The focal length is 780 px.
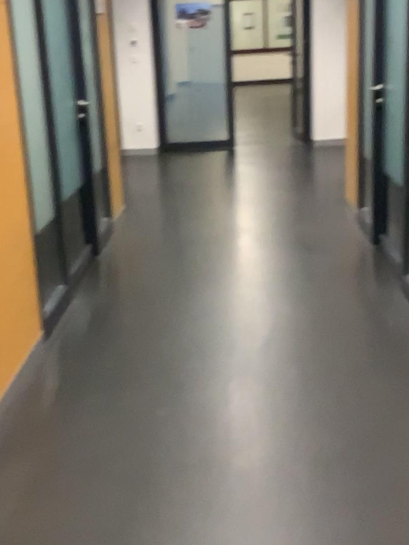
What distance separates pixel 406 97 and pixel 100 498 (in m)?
2.49

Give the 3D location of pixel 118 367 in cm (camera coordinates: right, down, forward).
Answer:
(-38, 41, 343)

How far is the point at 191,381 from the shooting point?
326 centimetres

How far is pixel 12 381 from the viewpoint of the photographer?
3.28 metres

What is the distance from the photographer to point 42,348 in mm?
3592

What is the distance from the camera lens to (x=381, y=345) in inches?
139

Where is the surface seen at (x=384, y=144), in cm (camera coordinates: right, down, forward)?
(95, -68, 413)

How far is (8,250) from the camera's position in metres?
3.33

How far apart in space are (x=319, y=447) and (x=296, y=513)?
39 centimetres

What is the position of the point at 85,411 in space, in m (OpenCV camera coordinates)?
(-0.46, 0.54, 3.05)

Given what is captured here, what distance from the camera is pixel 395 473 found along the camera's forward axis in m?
2.55

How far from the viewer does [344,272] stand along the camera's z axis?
4510 mm

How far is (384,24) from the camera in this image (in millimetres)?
4098

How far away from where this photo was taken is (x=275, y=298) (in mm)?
4184
